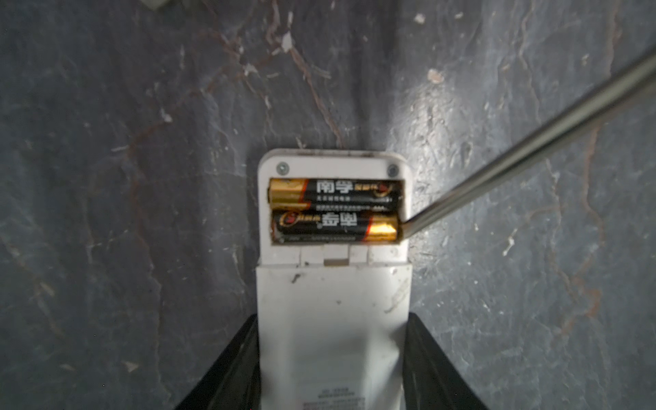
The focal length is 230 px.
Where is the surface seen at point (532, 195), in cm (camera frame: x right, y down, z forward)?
(8.5, -0.1, 9.7)

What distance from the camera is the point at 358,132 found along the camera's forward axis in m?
0.09

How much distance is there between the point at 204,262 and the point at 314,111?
0.07 metres

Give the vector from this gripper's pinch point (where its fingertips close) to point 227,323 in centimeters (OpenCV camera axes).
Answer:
(-4.3, -0.2, 0.2)

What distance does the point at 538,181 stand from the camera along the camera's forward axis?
0.316 feet

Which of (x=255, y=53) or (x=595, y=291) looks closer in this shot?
(x=255, y=53)

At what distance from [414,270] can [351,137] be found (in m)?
0.06

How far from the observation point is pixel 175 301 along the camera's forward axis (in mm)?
93

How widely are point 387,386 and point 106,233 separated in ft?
0.39

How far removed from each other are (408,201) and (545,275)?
0.276 feet

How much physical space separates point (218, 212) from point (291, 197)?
0.03 m

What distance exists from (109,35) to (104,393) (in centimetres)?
13.1

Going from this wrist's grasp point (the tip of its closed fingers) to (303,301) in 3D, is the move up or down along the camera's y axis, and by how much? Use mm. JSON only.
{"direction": "up", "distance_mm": 18}

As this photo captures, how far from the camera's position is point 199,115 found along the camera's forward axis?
81mm

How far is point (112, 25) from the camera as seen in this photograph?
0.07m

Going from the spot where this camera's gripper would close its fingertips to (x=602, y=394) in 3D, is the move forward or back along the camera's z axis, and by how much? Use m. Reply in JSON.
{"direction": "forward", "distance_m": 0.029}

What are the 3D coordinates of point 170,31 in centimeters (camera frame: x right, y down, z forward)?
(-5.3, -5.1, 7.5)

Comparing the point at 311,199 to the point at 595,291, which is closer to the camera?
the point at 311,199

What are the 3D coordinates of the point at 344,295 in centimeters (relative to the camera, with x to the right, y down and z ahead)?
(0.4, 3.1, 7.9)

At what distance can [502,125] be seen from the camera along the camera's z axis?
0.09 meters

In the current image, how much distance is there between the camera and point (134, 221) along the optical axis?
85 millimetres

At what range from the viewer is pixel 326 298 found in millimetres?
79

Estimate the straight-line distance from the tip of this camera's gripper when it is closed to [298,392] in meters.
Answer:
0.02

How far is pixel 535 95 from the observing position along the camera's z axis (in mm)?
89
